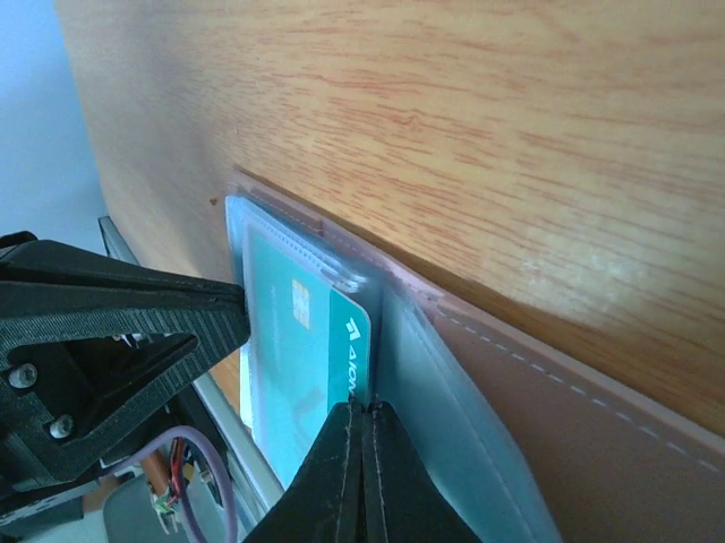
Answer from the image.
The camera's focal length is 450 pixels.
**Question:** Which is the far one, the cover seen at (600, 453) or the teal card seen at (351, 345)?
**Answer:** the teal card

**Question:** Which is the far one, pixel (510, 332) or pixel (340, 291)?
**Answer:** pixel (340, 291)

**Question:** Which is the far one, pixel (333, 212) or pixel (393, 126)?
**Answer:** pixel (333, 212)

